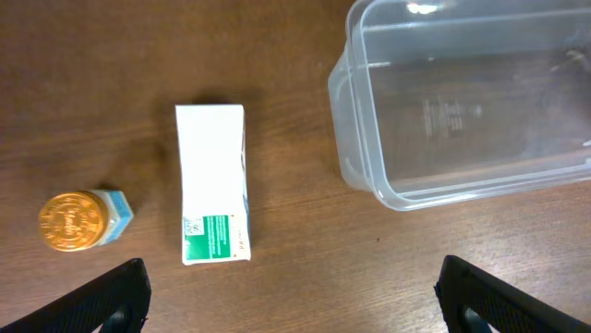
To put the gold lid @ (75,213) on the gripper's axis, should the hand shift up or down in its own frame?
down
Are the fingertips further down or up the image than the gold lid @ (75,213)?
down
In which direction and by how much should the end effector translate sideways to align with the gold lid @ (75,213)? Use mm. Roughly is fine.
143 millimetres to the left
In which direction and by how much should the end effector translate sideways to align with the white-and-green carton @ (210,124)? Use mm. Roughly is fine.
65 millimetres to the left
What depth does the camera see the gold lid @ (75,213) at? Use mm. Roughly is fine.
192 millimetres
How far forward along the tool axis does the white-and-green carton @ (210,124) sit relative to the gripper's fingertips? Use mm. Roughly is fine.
148 millimetres
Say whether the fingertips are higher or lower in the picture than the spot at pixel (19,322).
higher
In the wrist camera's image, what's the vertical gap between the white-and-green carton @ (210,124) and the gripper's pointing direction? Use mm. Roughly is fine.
1 millimetre up
